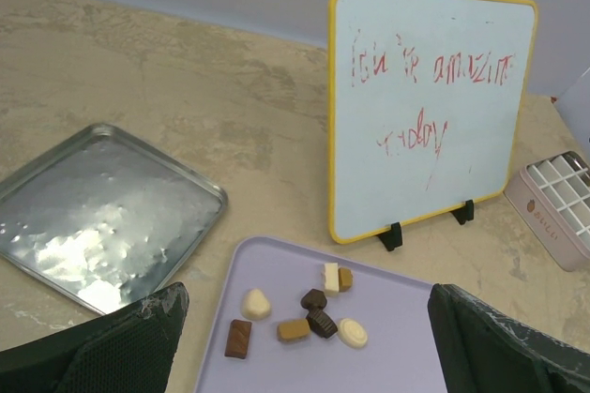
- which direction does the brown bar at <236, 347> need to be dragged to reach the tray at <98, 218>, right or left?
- Left
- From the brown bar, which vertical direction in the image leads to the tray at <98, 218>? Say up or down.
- Up
